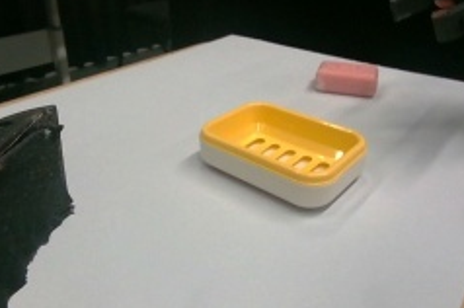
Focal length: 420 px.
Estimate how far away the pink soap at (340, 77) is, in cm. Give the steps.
Physical size ≈ 7.4 cm
Endpoints: (316, 76), (376, 80)
Size in the image = √((376 − 316)² + (80 − 76)²) = 60 px
Distance = focal length × physical size ÷ size in the image = 420 × 7.4 ÷ 60 = 51.8 cm
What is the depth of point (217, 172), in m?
0.375
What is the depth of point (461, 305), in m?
0.243
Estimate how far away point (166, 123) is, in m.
0.463
